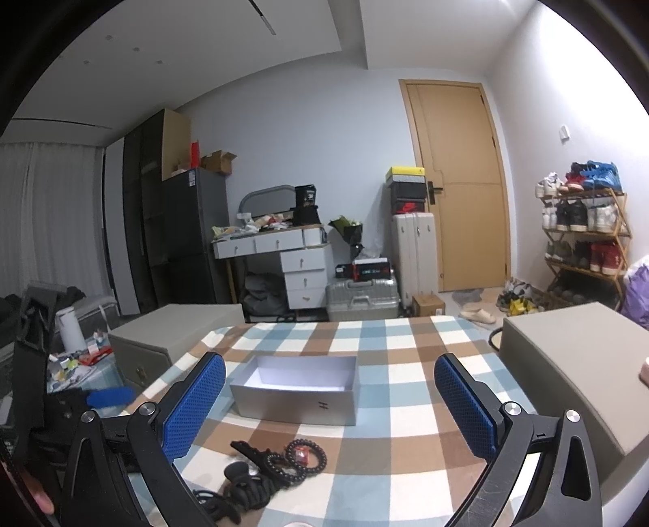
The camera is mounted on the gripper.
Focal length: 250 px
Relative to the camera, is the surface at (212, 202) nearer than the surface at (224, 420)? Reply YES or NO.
NO
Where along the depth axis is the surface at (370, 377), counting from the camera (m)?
The surface at (370, 377) is at a depth of 0.42 metres.
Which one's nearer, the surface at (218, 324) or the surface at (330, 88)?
The nearer to the camera, of the surface at (218, 324) and the surface at (330, 88), is the surface at (218, 324).
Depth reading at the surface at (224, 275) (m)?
Seen from the camera, the surface at (224, 275) lies at a depth of 2.15 metres.
